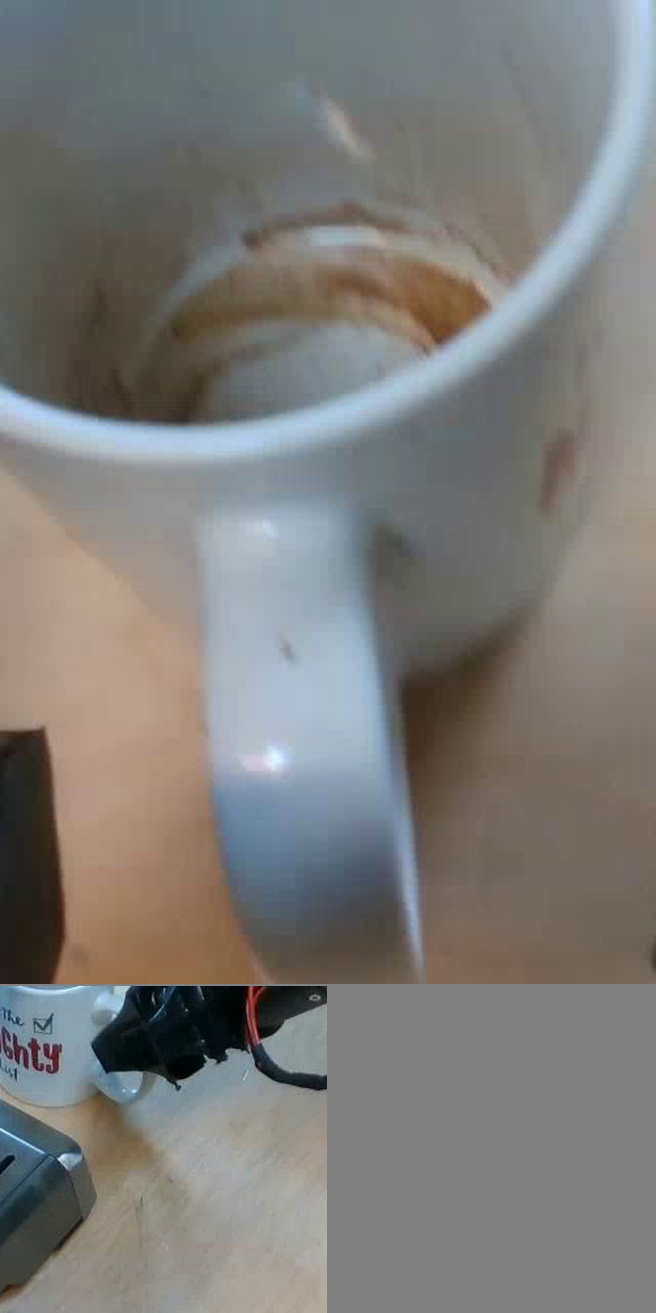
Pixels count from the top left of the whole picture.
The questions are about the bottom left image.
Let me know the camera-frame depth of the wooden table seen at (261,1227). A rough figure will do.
About 48 cm
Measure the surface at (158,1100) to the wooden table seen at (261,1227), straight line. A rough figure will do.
About 12 cm
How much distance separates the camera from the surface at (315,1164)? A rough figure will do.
About 52 cm
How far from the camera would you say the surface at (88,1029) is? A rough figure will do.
About 49 cm
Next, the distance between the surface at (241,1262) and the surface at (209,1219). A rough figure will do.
About 3 cm
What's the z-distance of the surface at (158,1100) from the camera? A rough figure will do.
About 55 cm
